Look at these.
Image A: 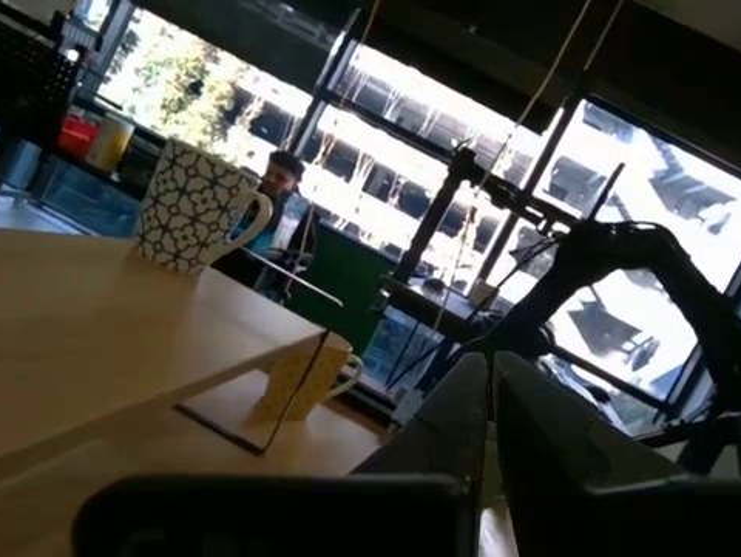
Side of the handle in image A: left.
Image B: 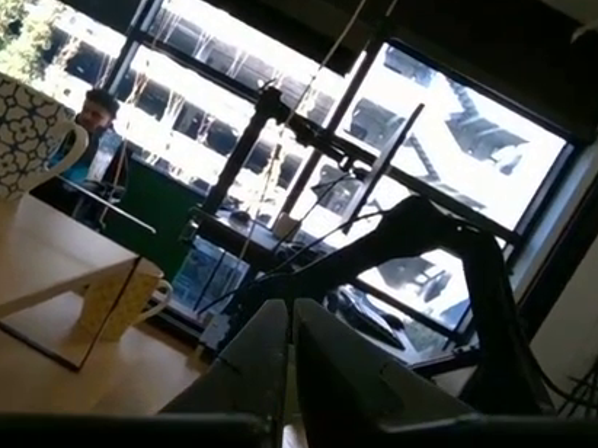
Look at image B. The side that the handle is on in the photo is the left.
